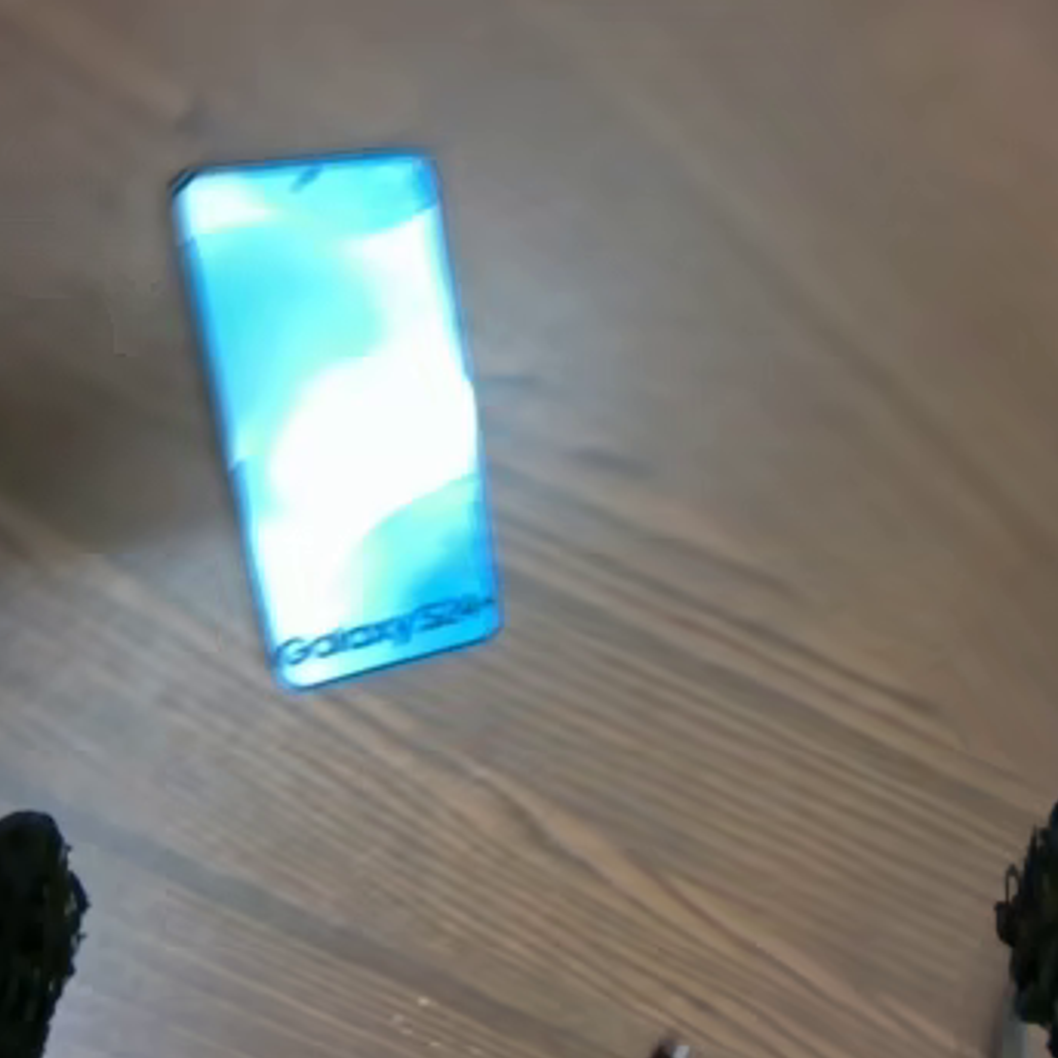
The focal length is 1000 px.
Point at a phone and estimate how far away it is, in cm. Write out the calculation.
Pixel: (309, 235)
Edges: (297, 160), (402, 660)
Apparent span = sqrt((402 - 297)^2 + (660 - 160)^2) = 511 px
Real span ≈ 15.5 cm
Distance from the camera = focal length * real span / apparent span = 1000 * 15.5 / 511 = 30.3 cm
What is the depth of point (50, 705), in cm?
29.2
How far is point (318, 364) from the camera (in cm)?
29.8
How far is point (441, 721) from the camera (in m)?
0.343
